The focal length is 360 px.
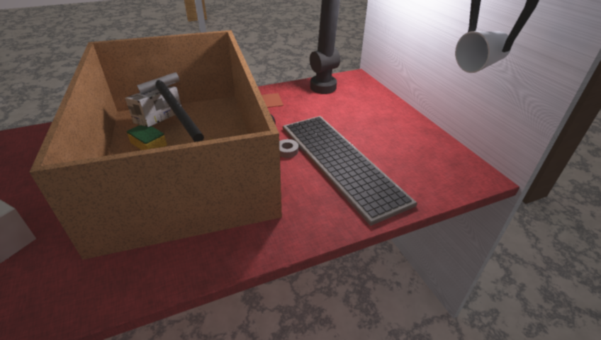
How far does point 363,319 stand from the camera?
4.065 ft

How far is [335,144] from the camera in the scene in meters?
0.975

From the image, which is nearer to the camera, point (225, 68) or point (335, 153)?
point (335, 153)

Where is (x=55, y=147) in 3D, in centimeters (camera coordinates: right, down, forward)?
(-43.5, -4.0, 63.1)

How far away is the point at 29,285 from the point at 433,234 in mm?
1123

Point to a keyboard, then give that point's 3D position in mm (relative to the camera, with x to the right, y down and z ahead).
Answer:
(350, 171), at (125, 3, 886)

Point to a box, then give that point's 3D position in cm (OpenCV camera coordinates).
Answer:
(150, 107), at (-40.6, -17.0, 96.2)

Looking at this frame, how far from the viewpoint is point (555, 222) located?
5.275 ft

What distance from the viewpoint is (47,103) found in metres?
2.409

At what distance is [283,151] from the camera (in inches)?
37.14

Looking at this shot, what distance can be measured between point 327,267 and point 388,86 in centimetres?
73.0

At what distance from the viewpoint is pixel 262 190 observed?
2.354 feet

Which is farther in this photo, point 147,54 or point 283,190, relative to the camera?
point 147,54

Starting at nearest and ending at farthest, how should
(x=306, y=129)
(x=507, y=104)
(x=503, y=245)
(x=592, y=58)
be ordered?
(x=592, y=58) < (x=507, y=104) < (x=306, y=129) < (x=503, y=245)

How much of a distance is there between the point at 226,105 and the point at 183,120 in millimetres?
350

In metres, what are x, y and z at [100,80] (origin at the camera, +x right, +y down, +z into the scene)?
(-0.562, -0.252, 0.997)

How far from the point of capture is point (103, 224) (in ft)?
2.149

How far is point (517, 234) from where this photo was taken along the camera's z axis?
154.7cm

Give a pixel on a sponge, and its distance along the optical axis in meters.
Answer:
(146, 137), 0.942 meters

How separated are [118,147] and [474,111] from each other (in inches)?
38.07
